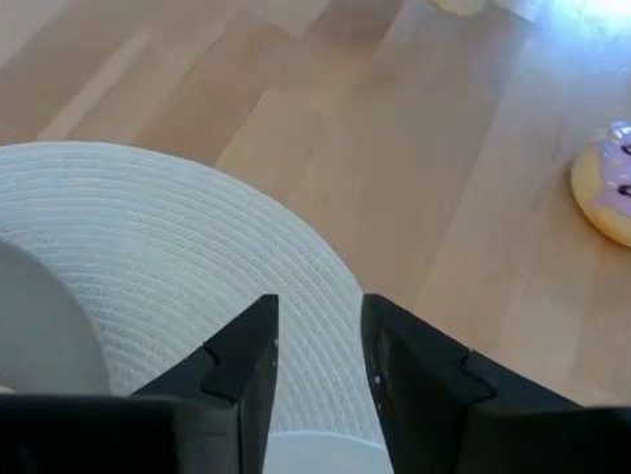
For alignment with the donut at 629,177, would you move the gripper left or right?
Right.
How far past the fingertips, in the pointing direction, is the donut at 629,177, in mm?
164 millimetres.
